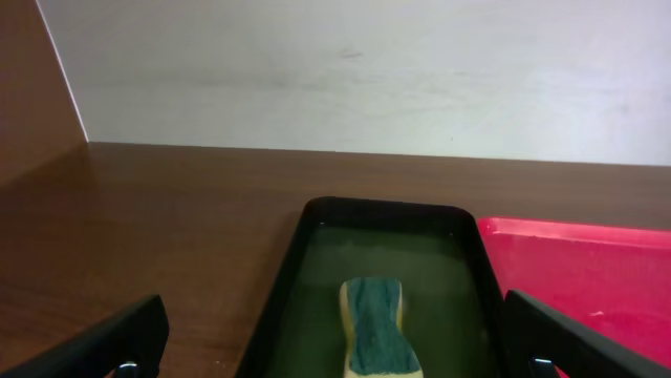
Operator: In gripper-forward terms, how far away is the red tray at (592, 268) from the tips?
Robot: 21.3 centimetres
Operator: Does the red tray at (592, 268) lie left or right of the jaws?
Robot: right
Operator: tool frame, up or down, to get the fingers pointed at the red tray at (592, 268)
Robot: down
